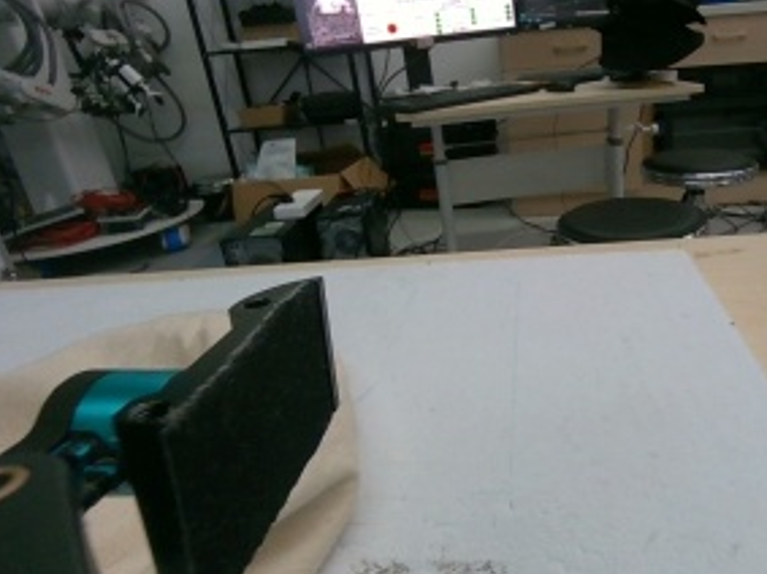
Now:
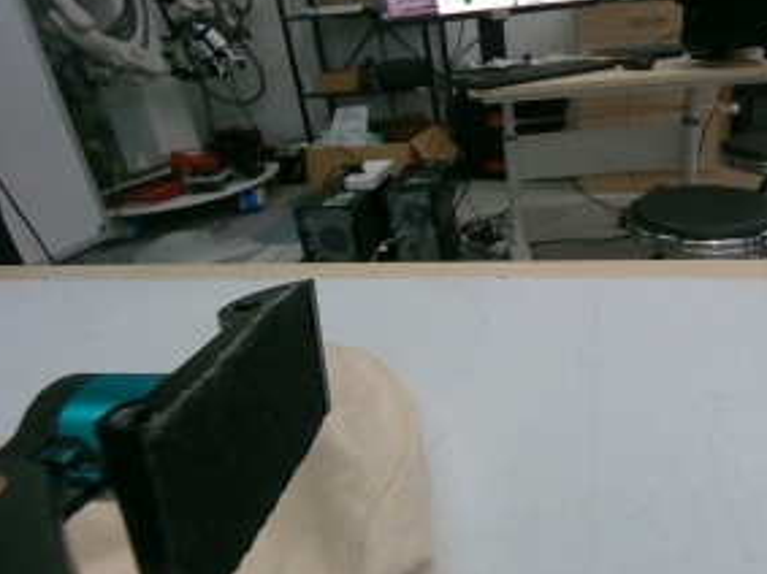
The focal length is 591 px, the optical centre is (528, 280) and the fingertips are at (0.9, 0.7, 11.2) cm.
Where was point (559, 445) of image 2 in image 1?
[481, 388]
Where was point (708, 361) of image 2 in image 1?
[620, 314]
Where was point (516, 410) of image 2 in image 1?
[441, 364]
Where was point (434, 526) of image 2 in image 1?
[362, 459]
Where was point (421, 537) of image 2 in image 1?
[346, 454]
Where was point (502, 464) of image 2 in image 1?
[427, 406]
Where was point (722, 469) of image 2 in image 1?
[630, 394]
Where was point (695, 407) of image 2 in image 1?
[607, 349]
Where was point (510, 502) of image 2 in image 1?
[435, 434]
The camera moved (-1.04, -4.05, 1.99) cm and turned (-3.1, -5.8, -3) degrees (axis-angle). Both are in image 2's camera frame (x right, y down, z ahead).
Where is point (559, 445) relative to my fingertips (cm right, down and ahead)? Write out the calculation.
In image 1: (481, 388)
Lens distortion: small
Without the rotation = (481, 388) rotated by (3.1, 5.8, 3) degrees = (536, 354)
Parallax in y = 354 − 445 = -91 px
Pixels from centre = 354 − 280 = 74 px
Depth = (focal length × move down − pixels from centre × move ahead) / parallax = (591 × (-4.05) − 74 × 1.99) / (-91) = (-2393.55 − 147.26) / (-91) = -2540.81 / (-91) = 27.9 cm
Right of the camera = (x − centre x) × depth / focal length = (559 − 528) × 27.9 / 591 = 1.5 cm
Down from the camera = (y − centre y) × depth / focal length = (445 − 280) × 27.9 / 591 = 7.8 cm
Offset = (right, down, depth) − fingertips = (1.5, 7.8, 27.9) − (0.9, 0.7, 11.2) = (0.6, 7.1, 16.7) cm
Between the fingers? no
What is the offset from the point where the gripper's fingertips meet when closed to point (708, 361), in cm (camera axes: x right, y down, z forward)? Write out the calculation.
In image 1: (620, 314)
Lens distortion: small
Without the rotation = (620, 314) rotated by (3.1, 5.8, 3) degrees = (681, 289)
Parallax in y = 289 − 361 = -72 px
Pixels from centre = 289 − 280 = 9 px
Depth = (focal length × move down − pixels from centre × move ahead) / parallax = (591 × (-4.05) − 9 × 1.99) / (-72) = (-2393.55 − 17.91) / (-72) = -2411.46 / (-72) = 33.5 cm
Right of the camera = (x − centre x) × depth / focal length = (708 − 528) × 33.5 / 591 = 10.2 cm
Down from the camera = (y − centre y) × depth / focal length = (361 − 280) × 33.5 / 591 = 4.6 cm
Offset = (right, down, depth) − fingertips = (10.2, 4.6, 33.5) − (0.9, 0.7, 11.2) = (9.3, 3.9, 22.3) cm
Between the fingers? no
